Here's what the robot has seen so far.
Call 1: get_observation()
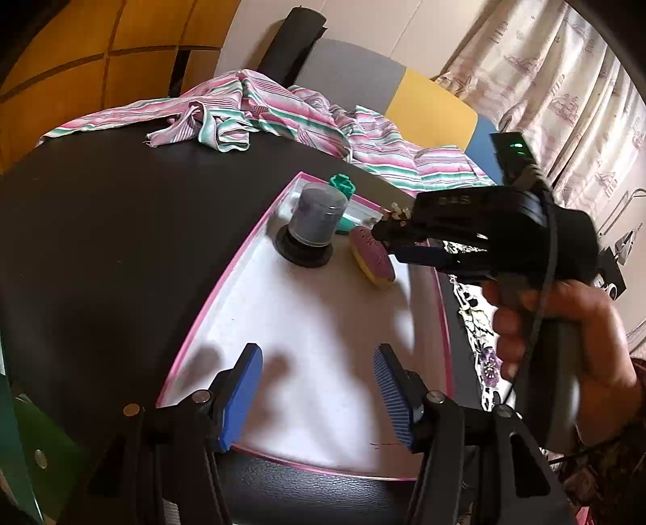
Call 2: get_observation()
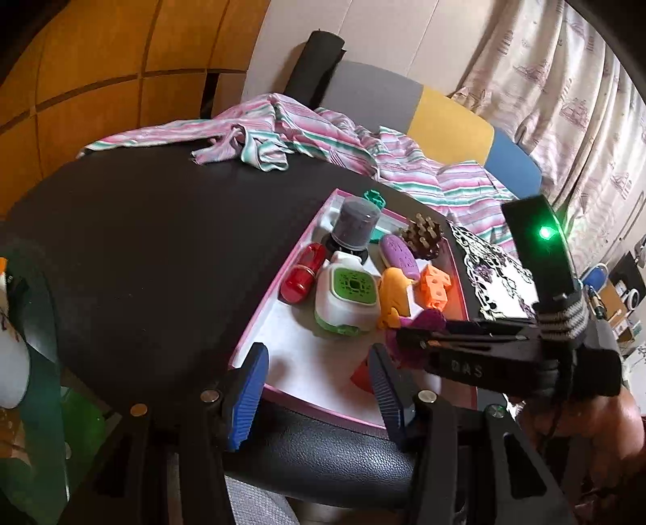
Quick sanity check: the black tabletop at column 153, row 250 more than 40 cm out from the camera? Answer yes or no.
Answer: no
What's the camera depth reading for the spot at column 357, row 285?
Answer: 19.9 cm
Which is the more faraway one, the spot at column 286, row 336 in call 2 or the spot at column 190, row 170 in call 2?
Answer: the spot at column 190, row 170 in call 2
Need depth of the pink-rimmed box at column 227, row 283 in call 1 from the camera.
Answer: 16.8 cm
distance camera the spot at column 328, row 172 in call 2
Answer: 47.1 cm
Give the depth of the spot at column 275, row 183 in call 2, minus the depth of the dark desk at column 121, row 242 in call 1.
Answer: 20.1 cm
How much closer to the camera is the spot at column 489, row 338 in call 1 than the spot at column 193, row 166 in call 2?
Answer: 7.8 cm
